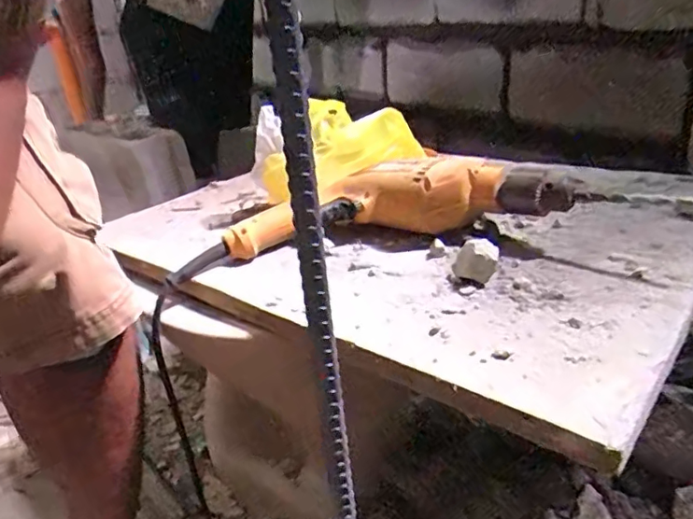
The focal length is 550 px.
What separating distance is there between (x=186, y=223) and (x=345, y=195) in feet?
0.722

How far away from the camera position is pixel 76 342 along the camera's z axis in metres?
0.409

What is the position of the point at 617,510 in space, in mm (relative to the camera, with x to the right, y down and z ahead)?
(272, 251, 547)

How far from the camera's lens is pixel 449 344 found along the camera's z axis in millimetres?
373

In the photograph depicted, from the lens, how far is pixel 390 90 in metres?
1.608

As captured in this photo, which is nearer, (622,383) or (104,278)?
(622,383)

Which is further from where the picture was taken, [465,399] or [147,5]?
[147,5]

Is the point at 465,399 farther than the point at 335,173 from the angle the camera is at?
No

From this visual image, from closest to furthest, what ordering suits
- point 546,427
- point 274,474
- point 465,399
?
point 546,427
point 465,399
point 274,474

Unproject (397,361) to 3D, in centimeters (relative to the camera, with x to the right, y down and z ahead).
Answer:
(3.4, 6.9, 36.6)

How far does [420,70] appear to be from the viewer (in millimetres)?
1525

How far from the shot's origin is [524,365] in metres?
0.344

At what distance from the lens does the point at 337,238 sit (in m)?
0.541

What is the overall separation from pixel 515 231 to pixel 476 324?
17.7 centimetres

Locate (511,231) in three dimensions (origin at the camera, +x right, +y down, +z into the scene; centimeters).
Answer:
(16.2, -2.7, 53.7)

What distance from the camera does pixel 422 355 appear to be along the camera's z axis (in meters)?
0.365

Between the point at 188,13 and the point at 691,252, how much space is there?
1.037 m

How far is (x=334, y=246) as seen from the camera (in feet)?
1.745

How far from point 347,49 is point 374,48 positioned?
0.096 metres

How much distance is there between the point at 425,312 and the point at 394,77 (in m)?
1.318

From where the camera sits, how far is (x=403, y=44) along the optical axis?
5.145 ft

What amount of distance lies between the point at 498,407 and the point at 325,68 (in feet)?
5.330

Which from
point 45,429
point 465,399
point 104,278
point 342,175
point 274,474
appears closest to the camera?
point 465,399
